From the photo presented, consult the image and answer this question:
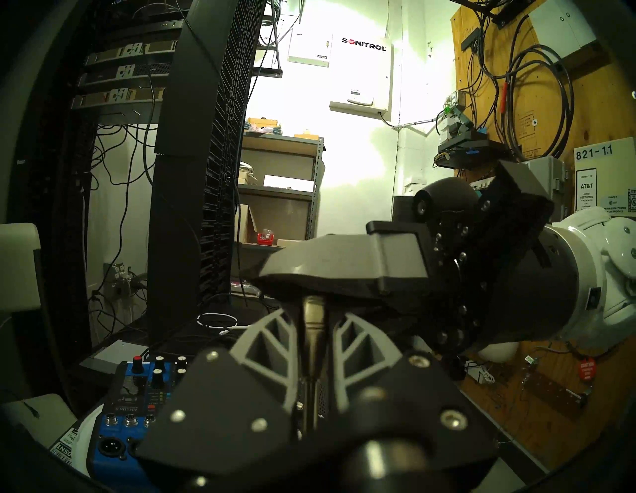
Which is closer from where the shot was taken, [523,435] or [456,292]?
[456,292]

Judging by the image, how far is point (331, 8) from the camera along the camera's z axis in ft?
5.718

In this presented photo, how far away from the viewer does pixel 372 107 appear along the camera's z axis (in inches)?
71.54

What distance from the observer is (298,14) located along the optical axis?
1717 mm

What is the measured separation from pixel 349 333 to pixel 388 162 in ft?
6.767

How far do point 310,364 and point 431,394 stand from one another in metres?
0.052

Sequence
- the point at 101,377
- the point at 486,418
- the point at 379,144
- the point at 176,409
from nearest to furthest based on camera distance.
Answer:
the point at 176,409 < the point at 101,377 < the point at 486,418 < the point at 379,144

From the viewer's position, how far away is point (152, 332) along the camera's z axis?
0.586 m

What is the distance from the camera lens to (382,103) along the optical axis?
1831 millimetres

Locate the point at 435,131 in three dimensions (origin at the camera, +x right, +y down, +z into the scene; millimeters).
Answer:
(870, -832, 1679)

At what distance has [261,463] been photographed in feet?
0.143

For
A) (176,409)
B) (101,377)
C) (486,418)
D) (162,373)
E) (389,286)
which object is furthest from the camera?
(486,418)

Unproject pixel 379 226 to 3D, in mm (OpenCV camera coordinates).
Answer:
(30, -9, 115)

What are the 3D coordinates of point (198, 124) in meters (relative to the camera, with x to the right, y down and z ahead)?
(-0.293, -0.298, 0.561)

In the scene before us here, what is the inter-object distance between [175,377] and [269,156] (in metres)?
1.797

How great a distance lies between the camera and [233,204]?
0.839 meters

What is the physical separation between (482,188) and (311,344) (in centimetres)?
124.9

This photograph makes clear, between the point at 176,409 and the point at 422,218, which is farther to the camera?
the point at 422,218

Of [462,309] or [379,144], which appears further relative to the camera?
[379,144]

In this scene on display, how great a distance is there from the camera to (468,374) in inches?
44.22

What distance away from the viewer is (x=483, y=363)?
103.2cm

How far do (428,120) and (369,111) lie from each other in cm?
46.5

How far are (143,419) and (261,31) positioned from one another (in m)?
2.097
